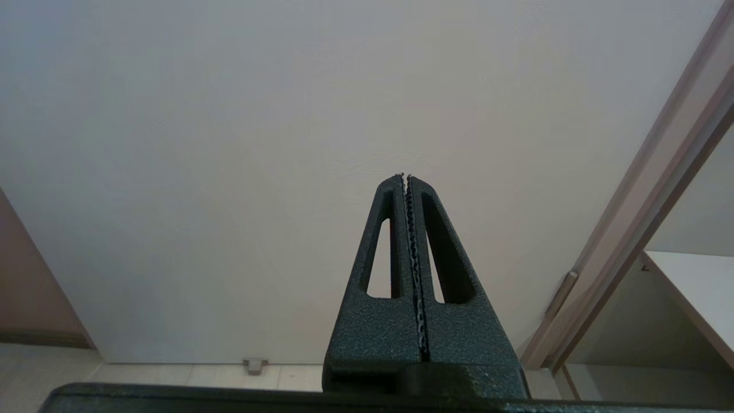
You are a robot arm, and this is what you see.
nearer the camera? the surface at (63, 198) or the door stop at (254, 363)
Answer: Going with the surface at (63, 198).
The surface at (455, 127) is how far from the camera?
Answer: Roughly 48.1 centimetres.
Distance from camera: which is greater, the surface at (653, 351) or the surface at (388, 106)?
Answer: The more distant is the surface at (653, 351).
